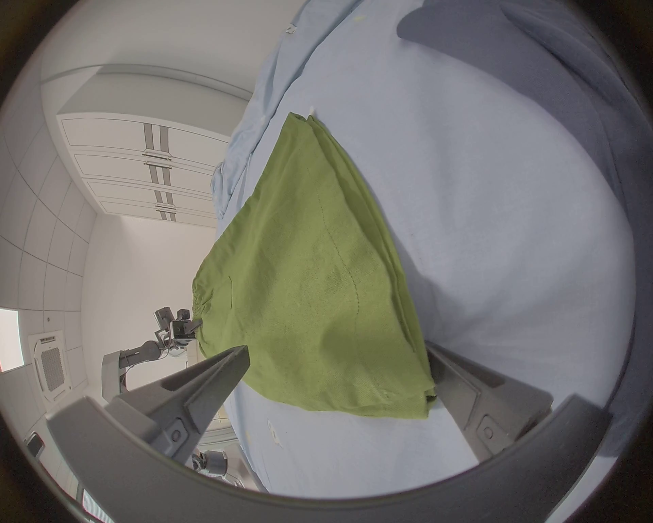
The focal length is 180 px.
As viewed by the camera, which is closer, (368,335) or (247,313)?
(368,335)

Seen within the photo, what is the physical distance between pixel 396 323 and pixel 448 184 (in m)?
0.064

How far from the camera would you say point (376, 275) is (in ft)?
0.265

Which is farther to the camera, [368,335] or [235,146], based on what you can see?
[235,146]

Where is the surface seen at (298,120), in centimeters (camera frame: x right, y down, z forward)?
(-3.0, -15.6, 16.1)

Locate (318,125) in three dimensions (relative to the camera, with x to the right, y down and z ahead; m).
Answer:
(-0.007, -0.135, 0.148)

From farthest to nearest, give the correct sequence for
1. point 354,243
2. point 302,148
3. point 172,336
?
point 172,336
point 302,148
point 354,243

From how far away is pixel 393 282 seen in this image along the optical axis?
0.247 ft

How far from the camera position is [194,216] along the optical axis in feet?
5.807

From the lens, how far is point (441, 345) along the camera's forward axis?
0.061 m

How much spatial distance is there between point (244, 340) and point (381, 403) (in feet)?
0.496

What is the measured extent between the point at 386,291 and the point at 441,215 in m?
0.041

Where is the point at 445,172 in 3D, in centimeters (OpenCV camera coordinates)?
(5.4, -4.0, 6.5)

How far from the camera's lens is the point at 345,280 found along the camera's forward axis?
93mm

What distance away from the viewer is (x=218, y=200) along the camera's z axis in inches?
31.01

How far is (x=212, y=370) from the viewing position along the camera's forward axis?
5.7 cm

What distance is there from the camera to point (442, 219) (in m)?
0.066

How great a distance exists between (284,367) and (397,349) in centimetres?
8.5

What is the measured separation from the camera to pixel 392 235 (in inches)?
3.36

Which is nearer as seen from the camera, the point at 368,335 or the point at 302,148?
the point at 368,335

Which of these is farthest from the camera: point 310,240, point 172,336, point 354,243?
point 172,336

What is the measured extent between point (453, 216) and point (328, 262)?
70 mm
